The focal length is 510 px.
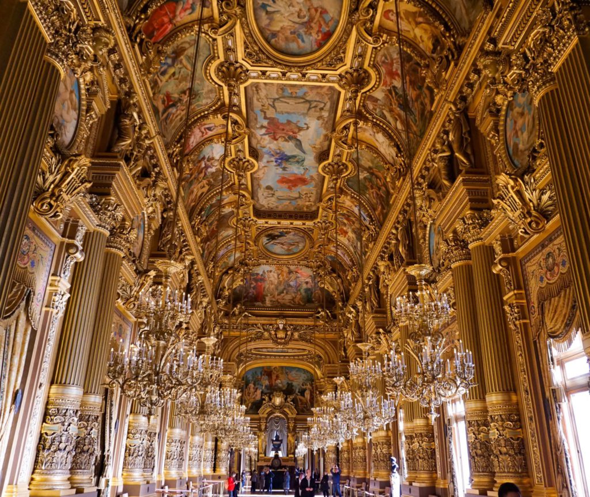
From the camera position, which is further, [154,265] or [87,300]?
[154,265]

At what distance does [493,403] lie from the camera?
26.5ft

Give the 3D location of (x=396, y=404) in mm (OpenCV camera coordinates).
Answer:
(3084, 4762, 15609)

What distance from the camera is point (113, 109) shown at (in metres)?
9.90

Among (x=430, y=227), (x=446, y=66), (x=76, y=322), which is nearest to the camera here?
(x=76, y=322)

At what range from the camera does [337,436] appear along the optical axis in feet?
56.3

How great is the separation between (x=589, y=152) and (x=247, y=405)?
36654 millimetres

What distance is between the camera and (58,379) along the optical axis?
302 inches

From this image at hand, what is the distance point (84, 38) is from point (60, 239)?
3.11 meters

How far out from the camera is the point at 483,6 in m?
8.95

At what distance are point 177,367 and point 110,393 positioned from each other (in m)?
2.56

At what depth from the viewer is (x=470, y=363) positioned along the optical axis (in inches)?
281

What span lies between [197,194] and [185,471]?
34.3ft

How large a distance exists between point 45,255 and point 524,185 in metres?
7.03

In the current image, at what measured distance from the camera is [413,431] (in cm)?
1283

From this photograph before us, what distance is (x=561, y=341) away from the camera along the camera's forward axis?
6.84m

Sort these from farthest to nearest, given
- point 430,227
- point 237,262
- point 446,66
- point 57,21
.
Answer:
1. point 237,262
2. point 430,227
3. point 446,66
4. point 57,21

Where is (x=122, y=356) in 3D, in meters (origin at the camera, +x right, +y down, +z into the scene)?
(-2.67, 1.68, 7.93)

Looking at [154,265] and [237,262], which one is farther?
[237,262]

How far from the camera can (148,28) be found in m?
10.8

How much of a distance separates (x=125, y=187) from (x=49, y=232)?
2317 mm

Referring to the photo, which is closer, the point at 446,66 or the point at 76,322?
the point at 76,322

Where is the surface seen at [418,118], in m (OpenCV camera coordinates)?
(3.16, -3.35, 13.16)
